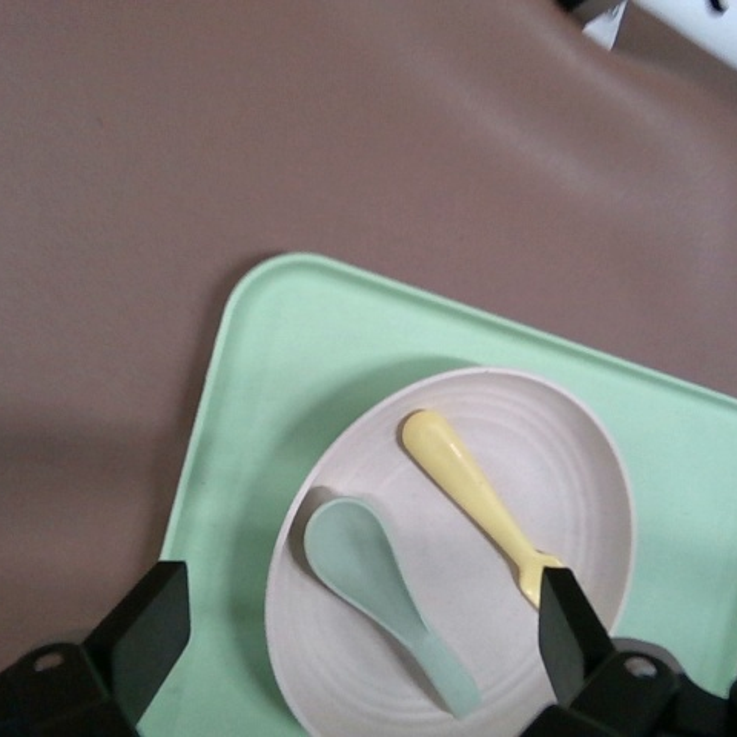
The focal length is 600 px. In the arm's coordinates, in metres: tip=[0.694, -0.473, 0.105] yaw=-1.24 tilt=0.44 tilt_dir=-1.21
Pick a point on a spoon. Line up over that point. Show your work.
Spoon: pixel (347, 545)
Going straight down, the gripper lands at: (289, 516)
Offset right in the picture ≈ 0.024 m
Offset up in the picture ≈ -0.016 m
Picture right, in the arm's axes = (cos(yaw), sin(yaw)) = (cos(-1.24), sin(-1.24)) = (0.325, -0.946)
Picture up, in the arm's axes = (-sin(yaw), cos(yaw)) = (0.946, 0.325)
Move = offset right · picture right + offset up · picture up = 0.024 · (0.325, -0.946) + (-0.016) · (0.946, 0.325) = (-0.007, -0.028) m
Target = tip + move = (0.694, -0.473) + (-0.007, -0.028) = (0.687, -0.501) m
Length of the move = √((-0.007)² + (-0.028)²) = 0.029 m
Already lined up (within 0.02 m)? 0.029 ≥ 0.02, so no
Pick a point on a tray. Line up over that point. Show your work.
Tray: pixel (321, 337)
Going straight down, the gripper lands at: (289, 516)
Offset right in the picture ≈ 0.022 m
Offset up in the picture ≈ 0.072 m
Picture right, in the arm's axes = (cos(yaw), sin(yaw)) = (cos(-1.24), sin(-1.24)) = (0.325, -0.946)
Picture up, in the arm's axes = (-sin(yaw), cos(yaw)) = (0.946, 0.325)
Move = offset right · picture right + offset up · picture up = 0.022 · (0.325, -0.946) + 0.072 · (0.946, 0.325) = (0.075, 0.003) m
Target = tip + move = (0.694, -0.473) + (0.075, 0.003) = (0.769, -0.470) m
Length of the move = √(0.075² + 0.003²) = 0.075 m
Already lined up (within 0.02 m)? 0.075 ≥ 0.02, so no
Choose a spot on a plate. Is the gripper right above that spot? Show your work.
Plate: pixel (347, 679)
Going straight down, the gripper lands at: (289, 516)
Offset right in the picture ≈ 0.025 m
Offset up in the picture ≈ -0.078 m
Picture right, in the arm's axes = (cos(yaw), sin(yaw)) = (cos(-1.24), sin(-1.24)) = (0.325, -0.946)
Picture up, in the arm's axes = (-sin(yaw), cos(yaw)) = (0.946, 0.325)
Move = offset right · picture right + offset up · picture up = 0.025 · (0.325, -0.946) + (-0.078) · (0.946, 0.325) = (-0.066, -0.049) m
Target = tip + move = (0.694, -0.473) + (-0.066, -0.049) = (0.628, -0.522) m
Length of the move = √((-0.066)² + (-0.049)²) = 0.082 m
Lined up (within 0.02 m)? 0.082 ≥ 0.02, so no
